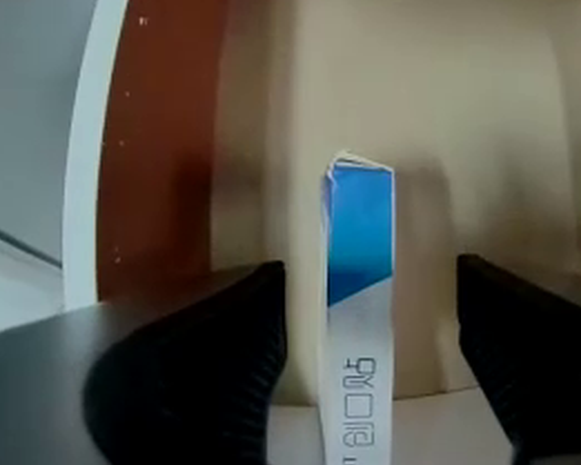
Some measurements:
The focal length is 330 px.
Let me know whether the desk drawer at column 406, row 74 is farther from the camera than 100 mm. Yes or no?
yes

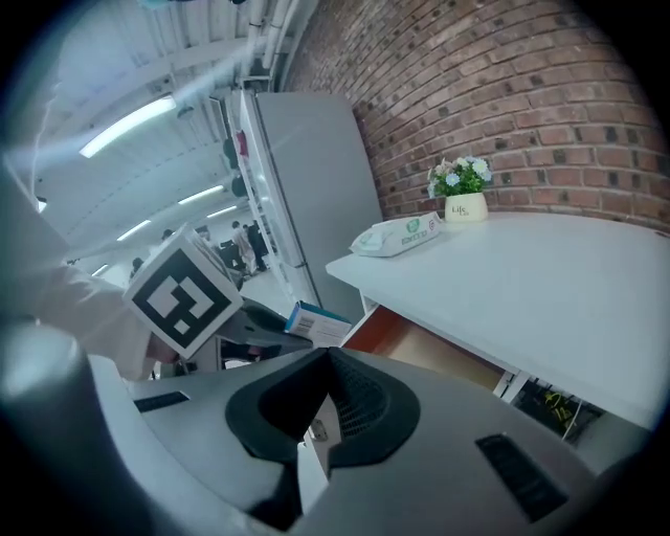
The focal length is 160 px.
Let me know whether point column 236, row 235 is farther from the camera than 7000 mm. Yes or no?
no

